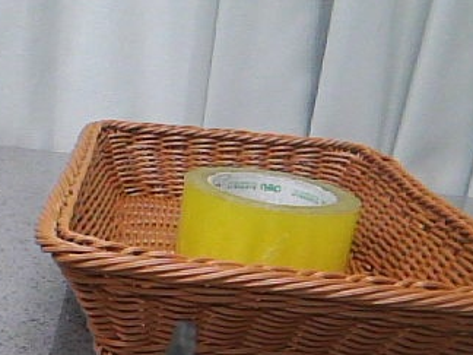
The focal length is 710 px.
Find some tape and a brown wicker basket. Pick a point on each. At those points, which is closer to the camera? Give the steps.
Tape: pixel (244, 215), depth ≈ 40.4 cm
Brown wicker basket: pixel (432, 292), depth ≈ 30.0 cm
Comparison: 30.0 < 40.4
Answer: brown wicker basket
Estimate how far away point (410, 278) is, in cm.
43.4
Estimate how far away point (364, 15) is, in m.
0.730
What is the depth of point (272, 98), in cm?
76.3
